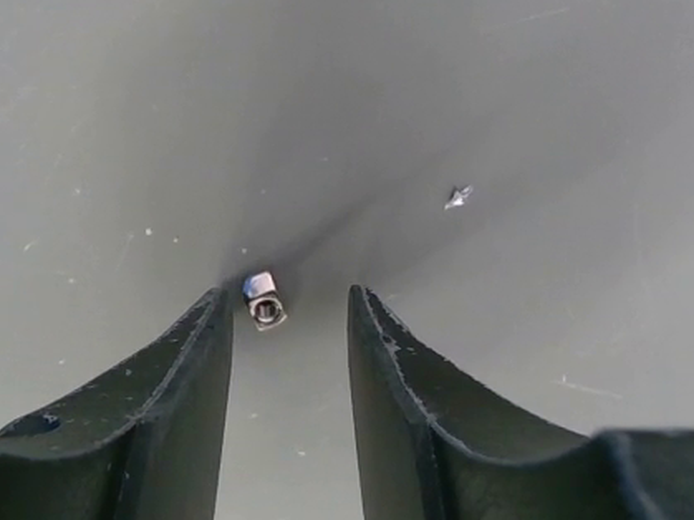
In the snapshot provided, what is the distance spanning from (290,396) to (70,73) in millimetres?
94

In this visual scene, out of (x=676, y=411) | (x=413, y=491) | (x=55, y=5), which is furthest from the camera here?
(x=676, y=411)

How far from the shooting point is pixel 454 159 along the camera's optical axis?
0.144 m

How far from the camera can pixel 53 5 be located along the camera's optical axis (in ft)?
0.371

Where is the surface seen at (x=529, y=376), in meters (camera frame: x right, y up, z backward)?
(0.048, -0.031, -0.179)

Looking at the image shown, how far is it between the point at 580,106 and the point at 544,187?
0.065ft

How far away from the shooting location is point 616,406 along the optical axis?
7.53 inches

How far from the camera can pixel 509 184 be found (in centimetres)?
15.0

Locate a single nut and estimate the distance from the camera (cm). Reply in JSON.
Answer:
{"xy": [264, 300], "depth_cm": 15.1}

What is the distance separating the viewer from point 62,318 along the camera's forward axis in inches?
5.69

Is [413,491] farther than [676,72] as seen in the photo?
No

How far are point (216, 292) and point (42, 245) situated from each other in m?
0.039

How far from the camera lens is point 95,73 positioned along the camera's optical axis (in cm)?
12.0

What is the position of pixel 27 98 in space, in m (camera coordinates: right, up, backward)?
(-0.062, 0.031, -0.120)

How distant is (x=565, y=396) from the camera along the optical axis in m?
0.186

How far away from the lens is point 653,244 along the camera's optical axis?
6.53 inches

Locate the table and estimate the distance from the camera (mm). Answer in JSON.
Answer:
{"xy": [305, 10], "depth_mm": 122}

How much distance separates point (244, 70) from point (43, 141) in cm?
4.3

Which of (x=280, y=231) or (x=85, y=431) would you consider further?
(x=280, y=231)
